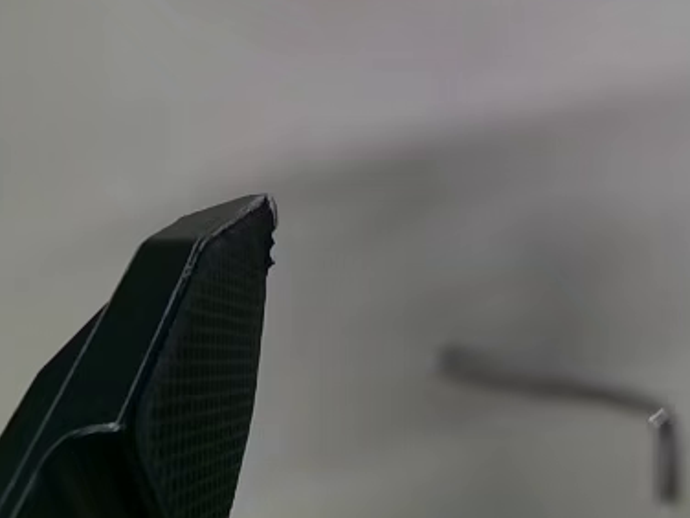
1. Report the point-to-point distance between the surface at 241,236 and the surface at 228,449. Answer in m.
0.024 m
2. What distance separates the surface at 224,272 from the camera, in m?
0.082 m
3. How far does the camera sit from the surface at 228,449, in m?
0.082 m
4. Find the real distance, not the image one, between the surface at 166,247 and the surface at 222,305. Answer in m.
0.009 m
5. From where the camera is, is the surface at 241,236 the more distant one compared to the surface at 61,498?
yes
6. Taking depth into account, what's the distance between the surface at 224,272 and the surface at 61,498, in m?
0.028 m
